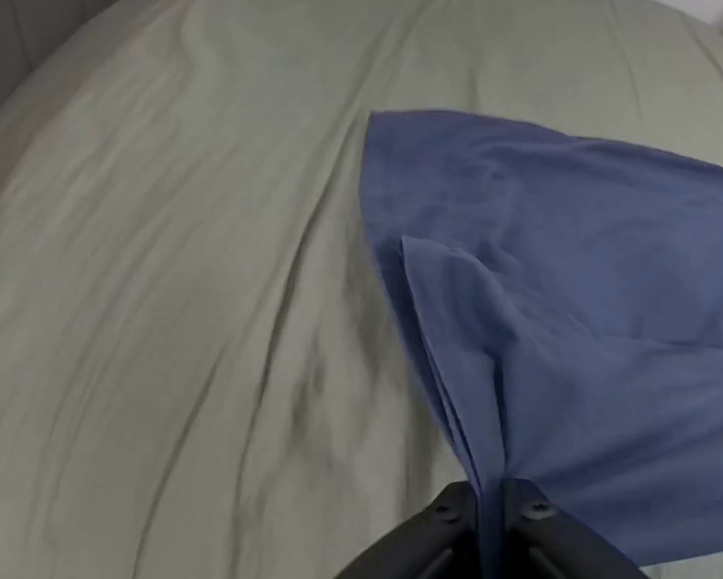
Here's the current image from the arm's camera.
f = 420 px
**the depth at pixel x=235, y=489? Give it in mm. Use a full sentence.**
In camera coordinates, pixel x=235, y=489 has a depth of 184 millimetres.

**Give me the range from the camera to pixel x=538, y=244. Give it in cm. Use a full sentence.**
From where the picture was taken, pixel x=538, y=244 is about 24.3 centimetres away.

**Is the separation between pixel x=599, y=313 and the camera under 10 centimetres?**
Nope.

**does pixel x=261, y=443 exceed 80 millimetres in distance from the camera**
Yep.

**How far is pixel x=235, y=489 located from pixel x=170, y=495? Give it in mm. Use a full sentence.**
Between pixel x=235, y=489 and pixel x=170, y=495, the distance is 36 millimetres.

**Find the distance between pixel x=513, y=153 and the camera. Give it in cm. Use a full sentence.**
From where the picture was taken, pixel x=513, y=153 is about 28.7 centimetres away.

